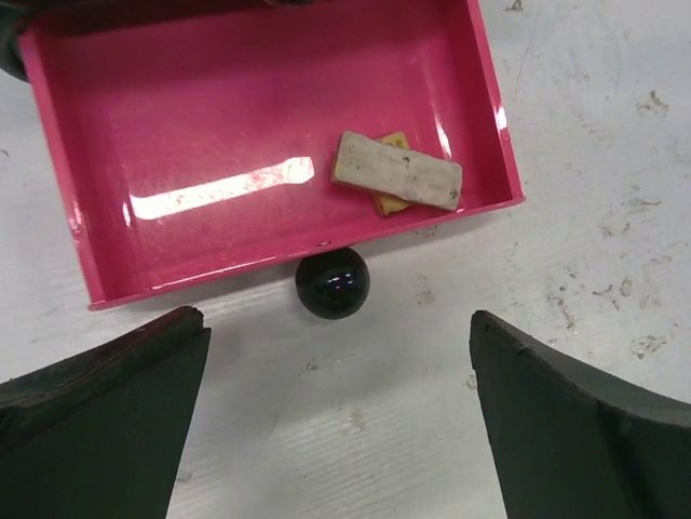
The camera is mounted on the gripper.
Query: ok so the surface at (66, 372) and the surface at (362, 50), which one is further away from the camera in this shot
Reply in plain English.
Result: Probably the surface at (362, 50).
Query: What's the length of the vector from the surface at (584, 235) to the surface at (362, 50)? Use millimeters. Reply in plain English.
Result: About 147mm.
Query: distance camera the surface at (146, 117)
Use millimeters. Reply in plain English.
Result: It's about 197mm away.
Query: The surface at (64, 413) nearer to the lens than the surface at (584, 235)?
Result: Yes
